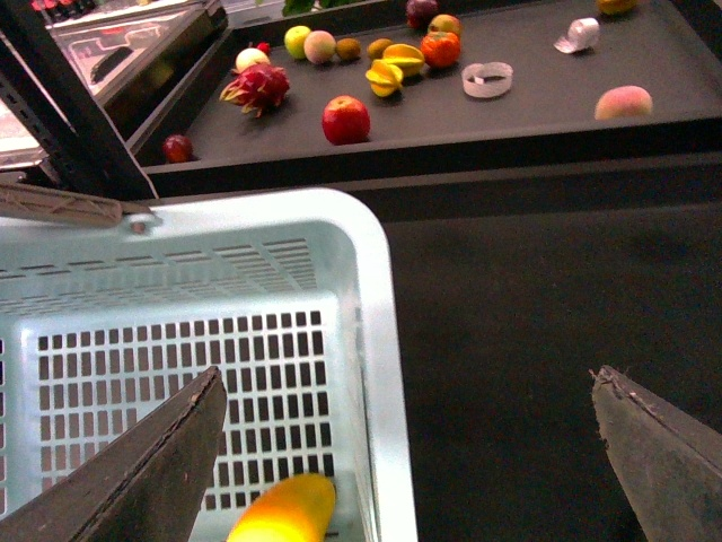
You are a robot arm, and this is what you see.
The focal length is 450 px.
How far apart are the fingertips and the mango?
about 278 millimetres
